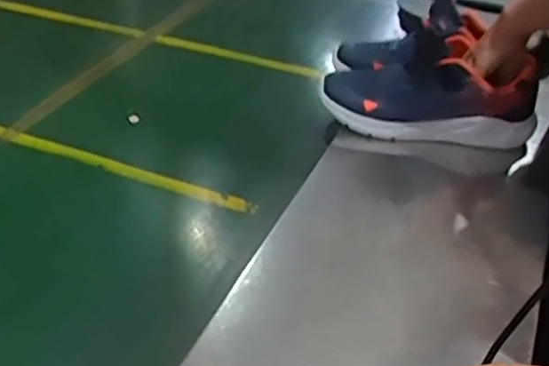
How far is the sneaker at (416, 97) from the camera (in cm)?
79.7
